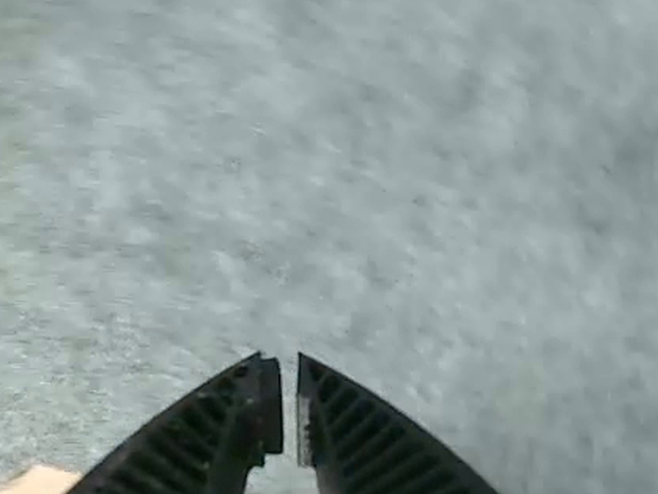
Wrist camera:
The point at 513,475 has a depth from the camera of 26.6 cm.
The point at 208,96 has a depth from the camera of 22.4 cm.
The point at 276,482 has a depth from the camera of 26.8 cm.
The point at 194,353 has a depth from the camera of 25.2 cm.
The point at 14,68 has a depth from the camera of 22.3 cm.
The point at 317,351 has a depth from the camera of 25.1 cm.
